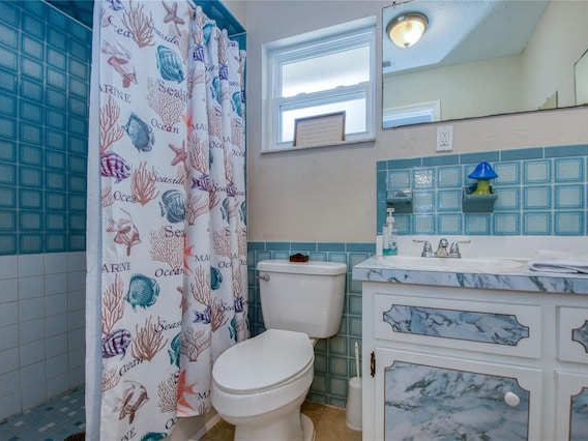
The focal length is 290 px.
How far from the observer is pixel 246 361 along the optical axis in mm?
1141

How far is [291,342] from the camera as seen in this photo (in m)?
1.32

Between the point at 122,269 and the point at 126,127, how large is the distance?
0.49m

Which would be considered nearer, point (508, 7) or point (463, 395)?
point (463, 395)

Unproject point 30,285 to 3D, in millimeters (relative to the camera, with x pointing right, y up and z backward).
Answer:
(-1409, -346, -1543)

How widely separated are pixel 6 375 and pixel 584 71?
3001mm

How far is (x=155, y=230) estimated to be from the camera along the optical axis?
3.53ft

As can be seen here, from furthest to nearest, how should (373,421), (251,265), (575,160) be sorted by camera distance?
(251,265)
(575,160)
(373,421)

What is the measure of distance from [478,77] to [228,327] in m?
1.71

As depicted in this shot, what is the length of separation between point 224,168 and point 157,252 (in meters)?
0.54

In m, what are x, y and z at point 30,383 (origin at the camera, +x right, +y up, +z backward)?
(-1.39, -0.86, -1.52)

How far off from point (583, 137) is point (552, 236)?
0.43m

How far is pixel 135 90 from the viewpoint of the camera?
1030 millimetres

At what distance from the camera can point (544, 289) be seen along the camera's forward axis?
80cm

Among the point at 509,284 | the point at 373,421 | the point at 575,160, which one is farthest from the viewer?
the point at 575,160

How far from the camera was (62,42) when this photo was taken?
66.9 inches

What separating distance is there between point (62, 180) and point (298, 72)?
5.17 feet

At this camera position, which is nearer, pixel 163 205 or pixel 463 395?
pixel 463 395

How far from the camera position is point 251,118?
178cm

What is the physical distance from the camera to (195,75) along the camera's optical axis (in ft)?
4.26

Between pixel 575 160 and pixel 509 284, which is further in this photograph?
pixel 575 160

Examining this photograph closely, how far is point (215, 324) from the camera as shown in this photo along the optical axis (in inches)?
55.6

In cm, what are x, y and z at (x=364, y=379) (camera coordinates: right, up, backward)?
(25, -57, -102)
